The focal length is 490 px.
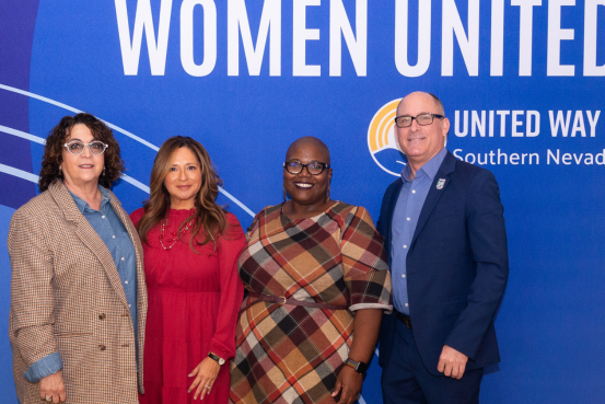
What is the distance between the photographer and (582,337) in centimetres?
297

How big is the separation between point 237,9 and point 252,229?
4.49 feet

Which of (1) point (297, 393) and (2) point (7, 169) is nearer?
(1) point (297, 393)

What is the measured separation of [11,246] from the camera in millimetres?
2016

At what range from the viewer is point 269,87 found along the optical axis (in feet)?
9.73

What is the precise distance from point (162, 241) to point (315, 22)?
157 centimetres

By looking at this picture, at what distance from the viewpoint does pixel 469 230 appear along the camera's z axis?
2209 millimetres

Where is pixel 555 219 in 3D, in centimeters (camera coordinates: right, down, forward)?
(152, 10, 295)

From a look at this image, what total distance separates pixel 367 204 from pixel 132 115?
5.03 feet

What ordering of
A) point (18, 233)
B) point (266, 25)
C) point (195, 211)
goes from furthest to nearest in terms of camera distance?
point (266, 25) > point (195, 211) > point (18, 233)

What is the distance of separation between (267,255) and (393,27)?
159 centimetres

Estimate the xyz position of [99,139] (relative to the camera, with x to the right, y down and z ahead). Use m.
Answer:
(-0.94, -0.29, 2.25)

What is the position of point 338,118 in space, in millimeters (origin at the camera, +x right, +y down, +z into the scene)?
(218, -503, 2957)

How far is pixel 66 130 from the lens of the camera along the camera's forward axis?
221 cm

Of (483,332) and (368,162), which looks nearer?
(483,332)

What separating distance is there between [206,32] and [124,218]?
129 cm

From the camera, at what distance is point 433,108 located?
2400mm

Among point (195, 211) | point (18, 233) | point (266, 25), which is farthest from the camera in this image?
point (266, 25)

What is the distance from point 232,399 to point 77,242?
3.46 feet

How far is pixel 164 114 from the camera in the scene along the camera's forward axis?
2.98 m

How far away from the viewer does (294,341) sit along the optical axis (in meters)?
2.26

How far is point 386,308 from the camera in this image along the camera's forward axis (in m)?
2.26
